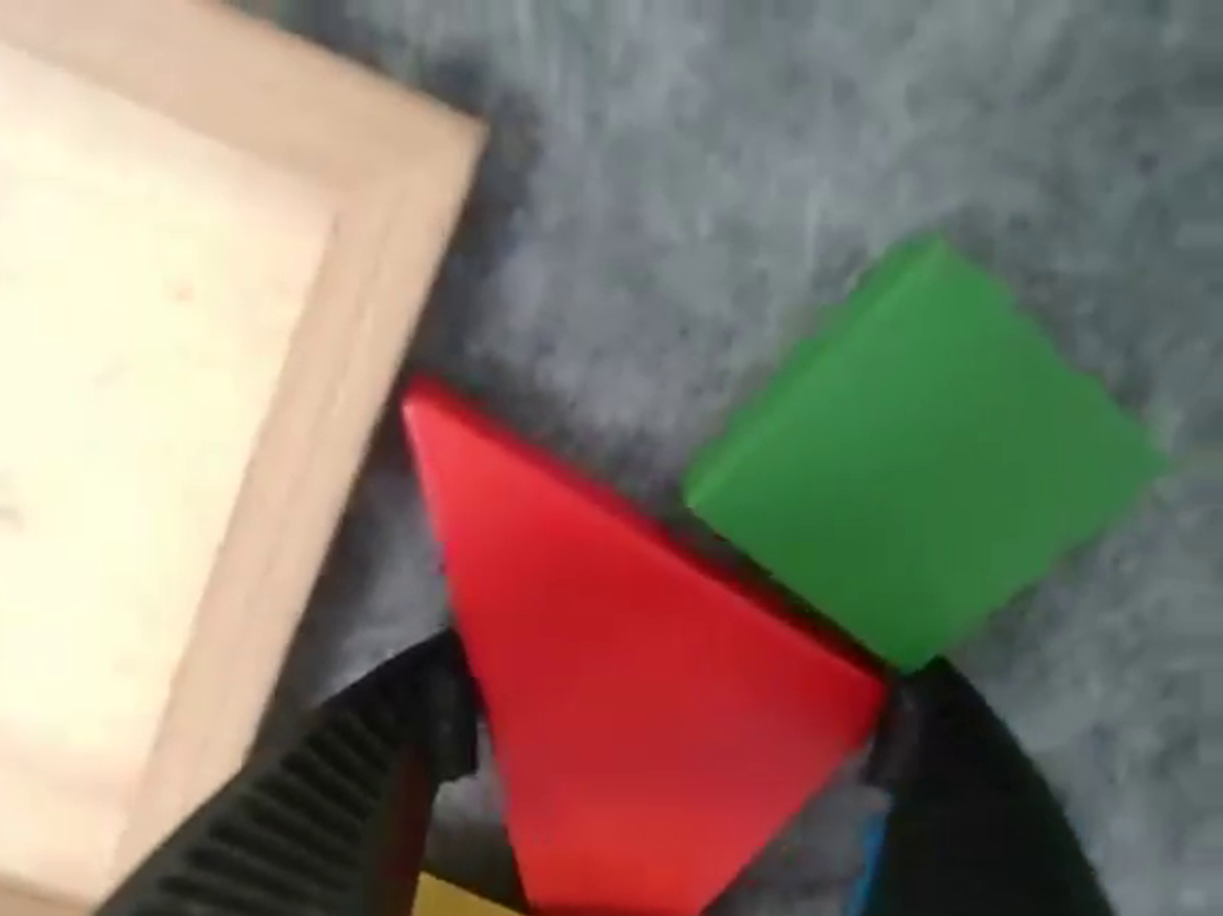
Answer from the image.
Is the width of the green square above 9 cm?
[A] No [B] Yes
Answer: [A]
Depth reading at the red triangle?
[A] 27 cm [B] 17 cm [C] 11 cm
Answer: [C]
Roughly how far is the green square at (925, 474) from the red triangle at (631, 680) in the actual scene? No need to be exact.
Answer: 4 cm
